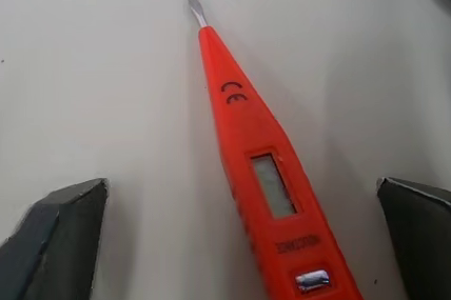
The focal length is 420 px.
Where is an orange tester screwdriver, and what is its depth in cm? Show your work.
Position in the image: (279, 223)
Edges: (240, 218), (311, 185)
Size in the image = sqrt((311 - 240)^2 + (218 - 185)^2) = 78 px
True size ≈ 1.7 cm
Distance from the camera = focal length * true size / size in the image = 420 * 1.7 / 78 = 9.2 cm
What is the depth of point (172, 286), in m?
0.093
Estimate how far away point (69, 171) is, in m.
0.109
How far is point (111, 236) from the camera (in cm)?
10.0
